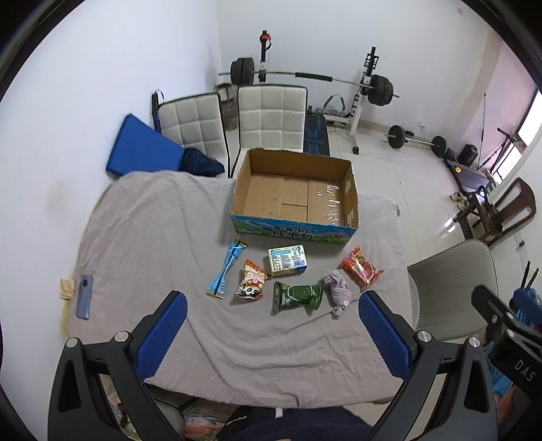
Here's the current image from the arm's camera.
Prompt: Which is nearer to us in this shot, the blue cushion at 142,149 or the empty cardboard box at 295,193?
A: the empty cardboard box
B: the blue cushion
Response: A

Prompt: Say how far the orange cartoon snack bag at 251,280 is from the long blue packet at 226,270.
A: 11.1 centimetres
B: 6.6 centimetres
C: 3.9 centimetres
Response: B

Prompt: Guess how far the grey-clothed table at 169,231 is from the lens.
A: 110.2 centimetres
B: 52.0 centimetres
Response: B

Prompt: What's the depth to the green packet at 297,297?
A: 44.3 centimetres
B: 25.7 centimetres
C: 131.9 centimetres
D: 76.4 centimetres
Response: A

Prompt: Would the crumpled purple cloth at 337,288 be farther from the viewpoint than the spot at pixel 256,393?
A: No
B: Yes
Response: B

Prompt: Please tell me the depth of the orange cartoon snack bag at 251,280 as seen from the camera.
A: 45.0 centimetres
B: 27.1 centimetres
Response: A

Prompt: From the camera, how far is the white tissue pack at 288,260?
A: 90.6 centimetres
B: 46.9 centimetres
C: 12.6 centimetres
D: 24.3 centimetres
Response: B

